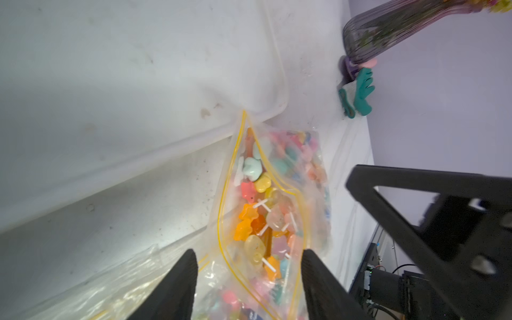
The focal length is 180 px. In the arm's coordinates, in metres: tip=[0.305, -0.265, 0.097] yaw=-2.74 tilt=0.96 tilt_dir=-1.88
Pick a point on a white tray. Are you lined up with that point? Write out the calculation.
White tray: pixel (128, 80)
Where the gripper would land if lowered vertically: (193, 238)
Offset right in the picture ≈ -0.058 m
Offset up in the picture ≈ 0.102 m
Picture right, in the arm's axes = (cos(yaw), sin(yaw)) = (cos(-2.74), sin(-2.74)) = (-0.920, -0.391)
Picture up, in the arm's axes = (-sin(yaw), cos(yaw)) = (0.391, -0.920)
Move = offset right × picture right + offset up × picture up = -0.058 × (-0.920, -0.391) + 0.102 × (0.391, -0.920) = (0.093, -0.071) m
New position = tip + move = (0.305, -0.265) + (0.093, -0.071) = (0.398, -0.336) m
Distance to move = √(0.093² + (-0.071)²) = 0.117 m
Lined up (within 0.02 m)? 0.117 ≥ 0.02, so no
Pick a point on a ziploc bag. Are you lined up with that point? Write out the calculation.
Ziploc bag: pixel (271, 216)
Where the gripper would land if lowered vertically: (193, 238)
Offset right in the picture ≈ 0.073 m
Offset up in the picture ≈ 0.013 m
Picture right, in the arm's axes = (cos(yaw), sin(yaw)) = (cos(-2.74), sin(-2.74)) = (-0.920, -0.391)
Picture up, in the arm's axes = (-sin(yaw), cos(yaw)) = (0.391, -0.920)
Move = offset right × picture right + offset up × picture up = 0.073 × (-0.920, -0.391) + 0.013 × (0.391, -0.920) = (-0.062, -0.041) m
New position = tip + move = (0.305, -0.265) + (-0.062, -0.041) = (0.243, -0.306) m
Distance to move = √((-0.062)² + (-0.041)²) = 0.074 m
Lined up (within 0.02 m)? 0.074 ≥ 0.02, so no
